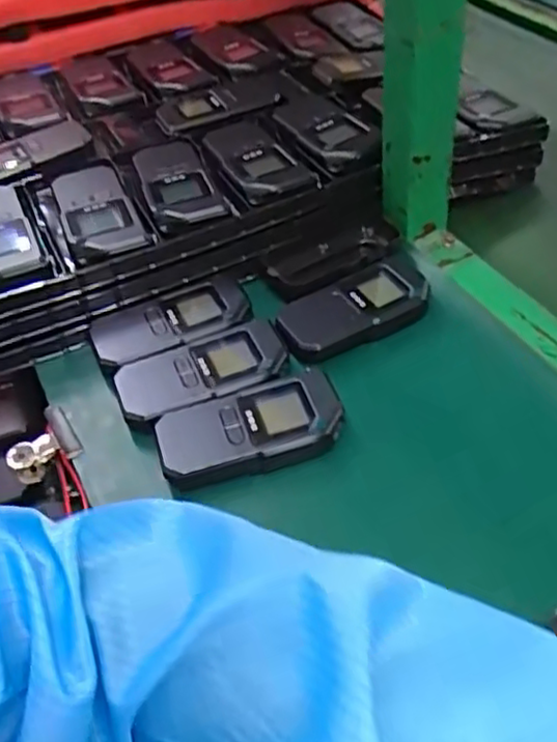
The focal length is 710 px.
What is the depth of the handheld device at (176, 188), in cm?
58.7
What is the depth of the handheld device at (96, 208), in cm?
56.2
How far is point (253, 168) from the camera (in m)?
0.587
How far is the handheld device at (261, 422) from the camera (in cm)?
45.2
